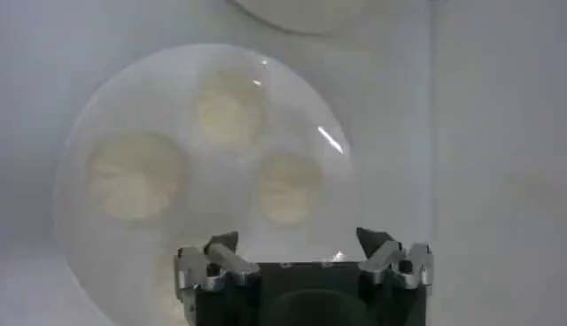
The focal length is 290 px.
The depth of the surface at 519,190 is 14 inches.
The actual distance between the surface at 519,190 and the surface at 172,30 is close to 18 inches.
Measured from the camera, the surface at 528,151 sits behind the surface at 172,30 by 2 inches.
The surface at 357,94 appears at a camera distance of 16 inches.
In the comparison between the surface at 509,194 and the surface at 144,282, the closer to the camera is the surface at 144,282.
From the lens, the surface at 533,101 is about 14 inches away.
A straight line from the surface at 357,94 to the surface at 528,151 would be 9 inches long.
